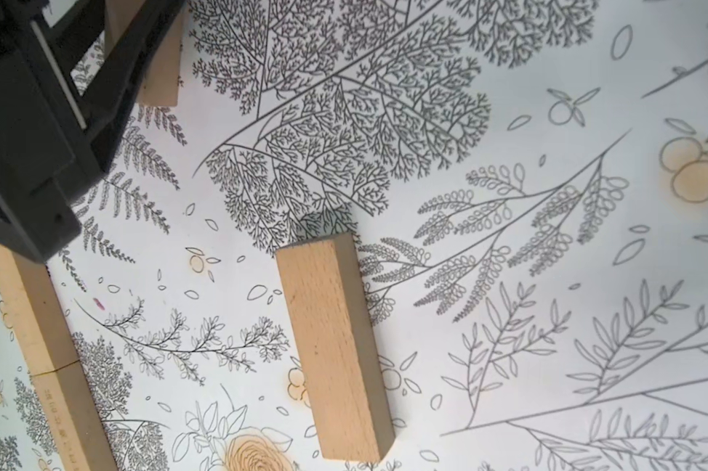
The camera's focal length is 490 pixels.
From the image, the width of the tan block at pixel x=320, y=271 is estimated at 27 mm.
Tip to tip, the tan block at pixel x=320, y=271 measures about 75 mm.
